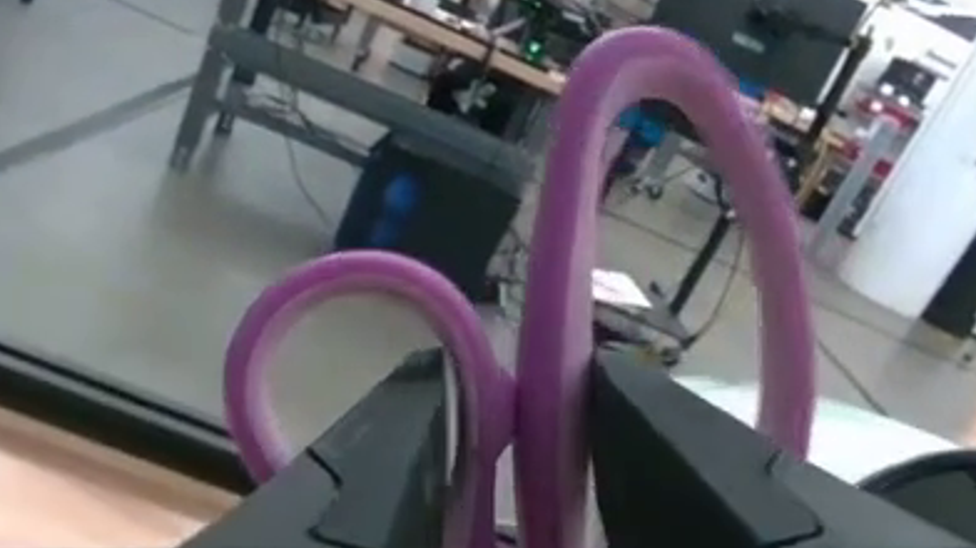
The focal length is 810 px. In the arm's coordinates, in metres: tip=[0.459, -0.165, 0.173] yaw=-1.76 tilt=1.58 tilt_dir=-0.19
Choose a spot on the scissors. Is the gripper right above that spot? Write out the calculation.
Scissors: pixel (646, 61)
Where the gripper would land: (539, 395)
Error right in the picture ≈ -0.001 m
Error up in the picture ≈ 0.020 m
Picture right, in the arm's axes = (cos(yaw), sin(yaw)) = (cos(-1.76), sin(-1.76)) = (-0.188, -0.982)
Picture up, in the arm's axes = (-sin(yaw), cos(yaw)) = (0.982, -0.188)
Move = error right × picture right + error up × picture up = -0.001 × (-0.188, -0.982) + 0.020 × (0.982, -0.188) = (0.020, -0.003) m
Target = tip + move = (0.459, -0.165) + (0.020, -0.003) = (0.479, -0.168) m
Distance to move = √(0.020² + (-0.003)²) = 0.02022 m
Lined up (within 0.02 m)? 0.02022 ≥ 0.02, so no
